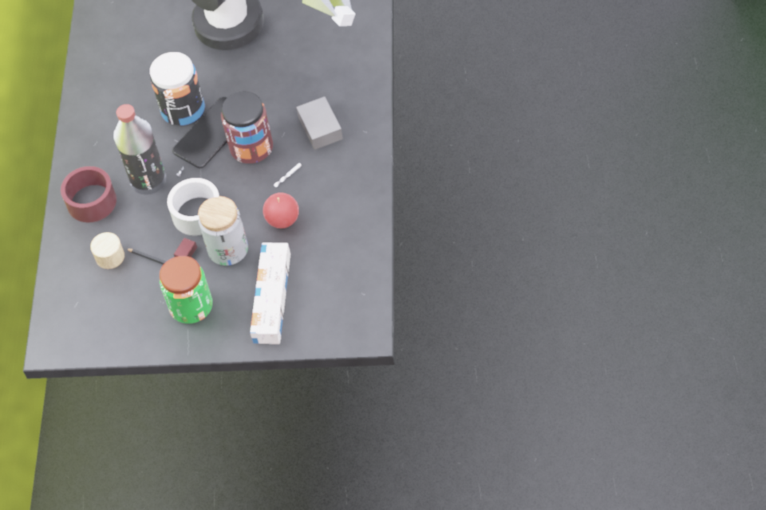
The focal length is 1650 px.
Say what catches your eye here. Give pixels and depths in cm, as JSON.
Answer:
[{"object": "cube", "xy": [344, 16], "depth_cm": 289.2}]

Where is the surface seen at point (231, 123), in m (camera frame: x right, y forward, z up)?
(-0.269, 2.937, 0.233)

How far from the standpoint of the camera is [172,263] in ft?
9.161

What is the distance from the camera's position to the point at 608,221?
377.6cm

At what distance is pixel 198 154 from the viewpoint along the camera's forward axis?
3041mm

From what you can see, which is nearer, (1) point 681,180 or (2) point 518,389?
(2) point 518,389

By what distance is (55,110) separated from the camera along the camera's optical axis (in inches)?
151.03

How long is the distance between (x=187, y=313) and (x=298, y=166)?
1.220 ft

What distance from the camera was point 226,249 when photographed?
9.392ft

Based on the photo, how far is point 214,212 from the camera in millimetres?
2828

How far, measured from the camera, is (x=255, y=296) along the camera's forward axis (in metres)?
2.829

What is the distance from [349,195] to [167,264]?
37.4 cm

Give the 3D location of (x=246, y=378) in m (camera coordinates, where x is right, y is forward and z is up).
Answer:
(-0.300, 3.626, -0.271)

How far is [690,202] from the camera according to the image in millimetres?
3788

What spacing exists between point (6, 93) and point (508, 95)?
1221mm

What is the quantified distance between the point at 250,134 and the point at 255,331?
382mm

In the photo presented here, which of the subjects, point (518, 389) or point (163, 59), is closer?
point (163, 59)

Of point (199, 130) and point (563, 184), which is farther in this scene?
point (563, 184)
